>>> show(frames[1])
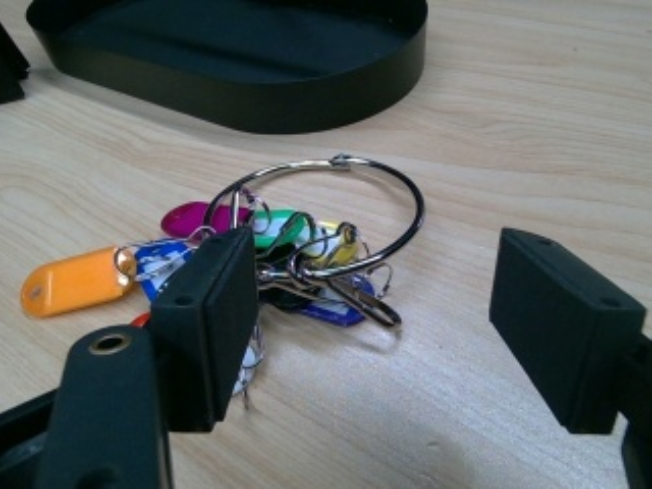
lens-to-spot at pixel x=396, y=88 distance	23.6 cm
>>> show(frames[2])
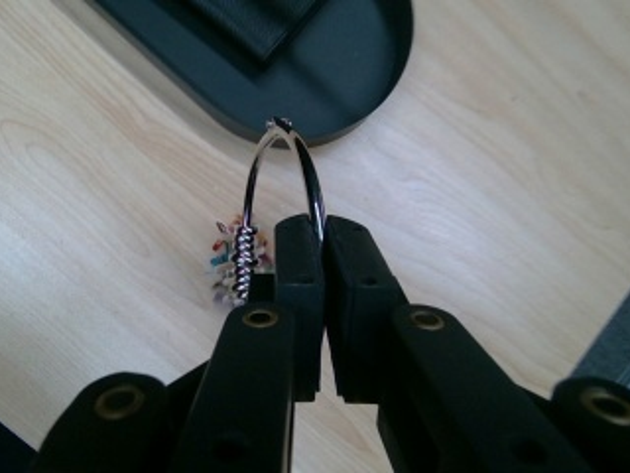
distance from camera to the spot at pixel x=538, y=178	31.8 cm
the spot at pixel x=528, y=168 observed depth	31.7 cm
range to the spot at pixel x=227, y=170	27.8 cm
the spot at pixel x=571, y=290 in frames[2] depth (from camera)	31.9 cm
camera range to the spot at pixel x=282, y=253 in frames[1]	16.2 cm
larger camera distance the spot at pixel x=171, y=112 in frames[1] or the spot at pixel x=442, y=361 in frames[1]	the spot at pixel x=171, y=112 in frames[1]
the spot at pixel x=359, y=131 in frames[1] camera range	22.9 cm
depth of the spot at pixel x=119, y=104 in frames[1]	27.2 cm
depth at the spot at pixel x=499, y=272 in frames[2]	30.9 cm
